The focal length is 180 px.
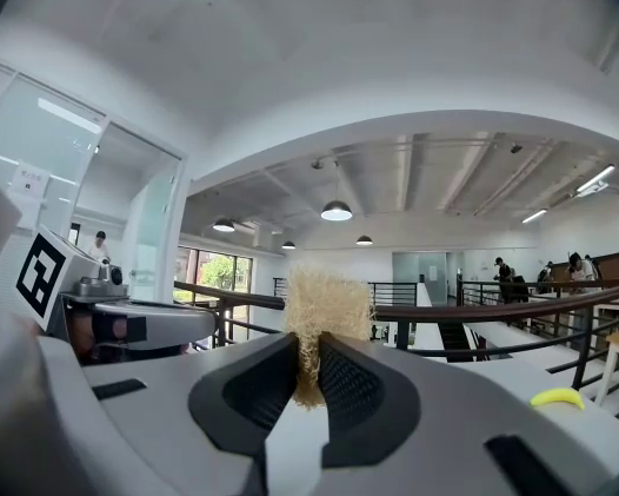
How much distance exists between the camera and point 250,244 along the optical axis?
5652 millimetres

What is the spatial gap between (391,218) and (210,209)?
5998 mm

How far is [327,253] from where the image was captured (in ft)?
21.529

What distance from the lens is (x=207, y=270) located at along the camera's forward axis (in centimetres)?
557.1

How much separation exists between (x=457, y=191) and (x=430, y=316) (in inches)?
200.01

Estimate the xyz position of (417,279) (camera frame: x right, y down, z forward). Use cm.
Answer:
(381.7, 114.1, 567.2)

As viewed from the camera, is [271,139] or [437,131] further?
[271,139]

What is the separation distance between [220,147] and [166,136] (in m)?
0.682

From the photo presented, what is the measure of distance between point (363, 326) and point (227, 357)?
0.297 ft

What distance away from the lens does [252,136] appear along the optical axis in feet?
5.155

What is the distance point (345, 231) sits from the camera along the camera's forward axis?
629.7 centimetres

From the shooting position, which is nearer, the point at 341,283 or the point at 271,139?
the point at 341,283

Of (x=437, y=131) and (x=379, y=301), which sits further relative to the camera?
(x=379, y=301)

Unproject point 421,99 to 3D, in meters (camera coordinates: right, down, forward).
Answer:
(0.803, -1.067, 0.913)

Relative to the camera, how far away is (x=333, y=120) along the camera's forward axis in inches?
46.78

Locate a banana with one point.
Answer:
[556, 398]

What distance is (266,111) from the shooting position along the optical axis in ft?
5.220

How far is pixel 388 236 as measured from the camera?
592.5 cm
